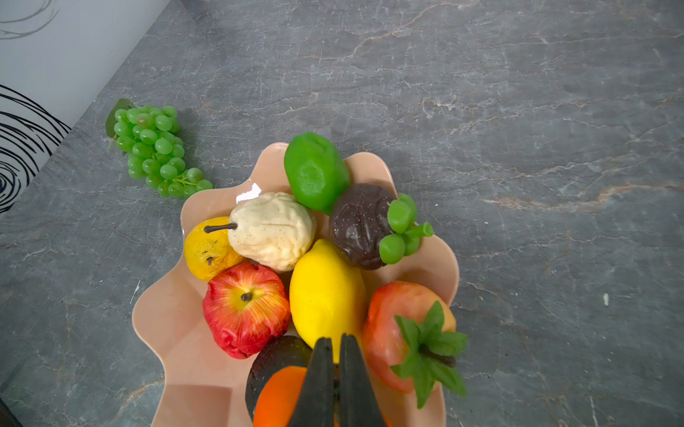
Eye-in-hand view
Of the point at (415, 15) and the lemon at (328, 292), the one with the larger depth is the point at (415, 15).
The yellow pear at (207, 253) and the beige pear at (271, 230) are 6cm apart.
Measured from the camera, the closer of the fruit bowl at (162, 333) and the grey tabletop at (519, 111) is the fruit bowl.
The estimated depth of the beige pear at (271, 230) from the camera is 18cm.
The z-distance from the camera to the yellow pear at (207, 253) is 19cm.
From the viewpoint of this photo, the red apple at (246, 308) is 18cm away.
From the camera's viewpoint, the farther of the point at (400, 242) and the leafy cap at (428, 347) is the point at (400, 242).
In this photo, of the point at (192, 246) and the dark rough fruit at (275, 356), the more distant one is the point at (192, 246).
